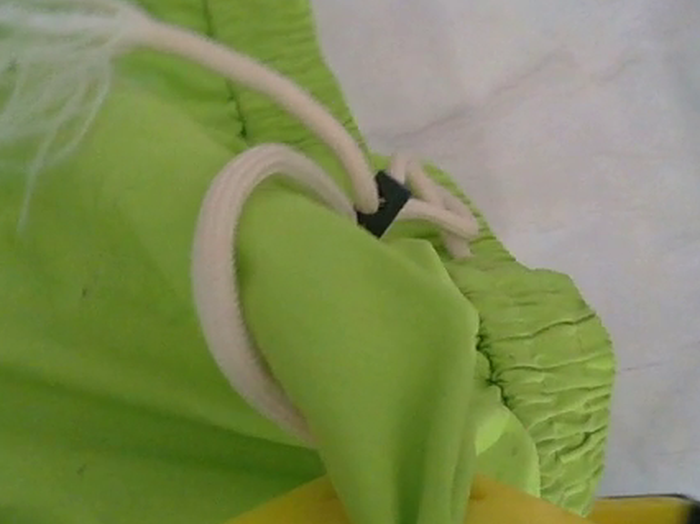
With respect to the gripper tips, the lateral displacement of the green fabric near <69, 436> is 85 mm left.
In camera coordinates, the green fabric near <69, 436> has a depth of 163 mm.
